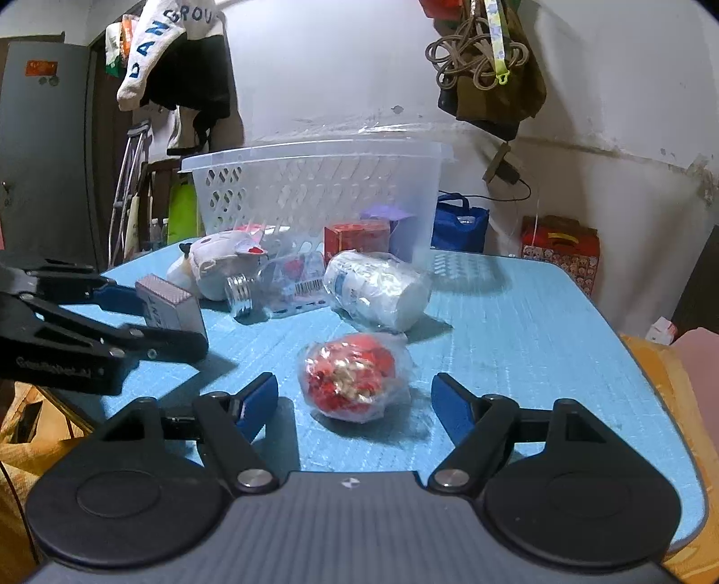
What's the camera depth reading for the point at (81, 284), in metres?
0.154 metres

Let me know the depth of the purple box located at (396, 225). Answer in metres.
0.281 metres

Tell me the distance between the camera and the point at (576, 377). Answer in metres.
0.169 metres

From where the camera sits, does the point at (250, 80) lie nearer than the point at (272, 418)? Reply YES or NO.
NO

